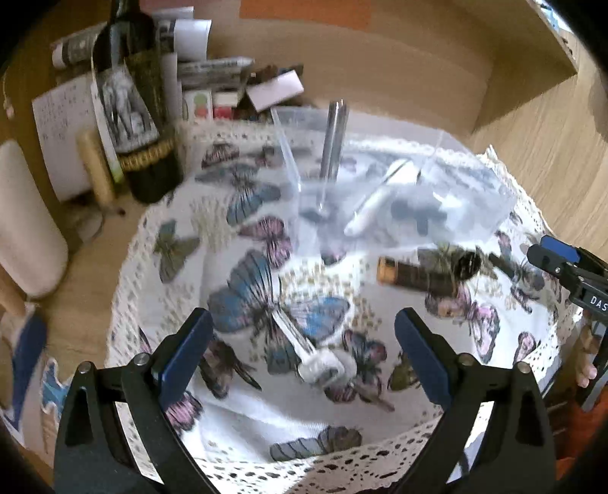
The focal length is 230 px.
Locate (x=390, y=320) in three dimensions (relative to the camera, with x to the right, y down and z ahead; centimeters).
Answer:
(6.3, 5.5, 15.9)

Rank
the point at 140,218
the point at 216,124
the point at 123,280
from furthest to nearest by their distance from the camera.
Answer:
1. the point at 216,124
2. the point at 140,218
3. the point at 123,280

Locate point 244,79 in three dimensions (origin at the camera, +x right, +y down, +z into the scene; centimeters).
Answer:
(-7.2, -20.3, 22.6)

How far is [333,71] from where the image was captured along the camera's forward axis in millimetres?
307

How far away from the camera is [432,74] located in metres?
0.311

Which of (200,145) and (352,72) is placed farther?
(352,72)

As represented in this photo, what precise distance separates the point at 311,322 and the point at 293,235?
0.062 metres

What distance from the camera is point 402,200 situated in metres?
0.154

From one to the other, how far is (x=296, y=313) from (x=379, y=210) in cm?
9.2

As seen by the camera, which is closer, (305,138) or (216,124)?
(216,124)

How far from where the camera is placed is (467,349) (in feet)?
0.467

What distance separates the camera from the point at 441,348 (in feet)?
0.233

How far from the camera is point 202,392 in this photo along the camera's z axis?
0.106 meters

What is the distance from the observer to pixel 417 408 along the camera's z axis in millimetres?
113

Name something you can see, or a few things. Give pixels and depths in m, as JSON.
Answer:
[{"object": "butterfly cloth", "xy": [243, 414], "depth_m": 0.104}]

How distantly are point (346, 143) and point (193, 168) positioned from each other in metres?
0.223

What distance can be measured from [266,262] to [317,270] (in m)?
0.040

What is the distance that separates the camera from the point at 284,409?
4.35 inches
